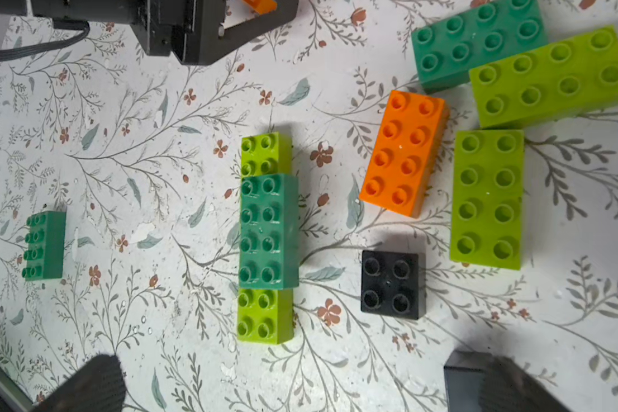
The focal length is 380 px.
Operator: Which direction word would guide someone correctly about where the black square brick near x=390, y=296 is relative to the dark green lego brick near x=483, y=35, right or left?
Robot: left
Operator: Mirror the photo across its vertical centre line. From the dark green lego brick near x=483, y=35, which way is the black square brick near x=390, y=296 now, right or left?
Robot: right
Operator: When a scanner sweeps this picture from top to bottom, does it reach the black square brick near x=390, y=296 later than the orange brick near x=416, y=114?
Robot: yes
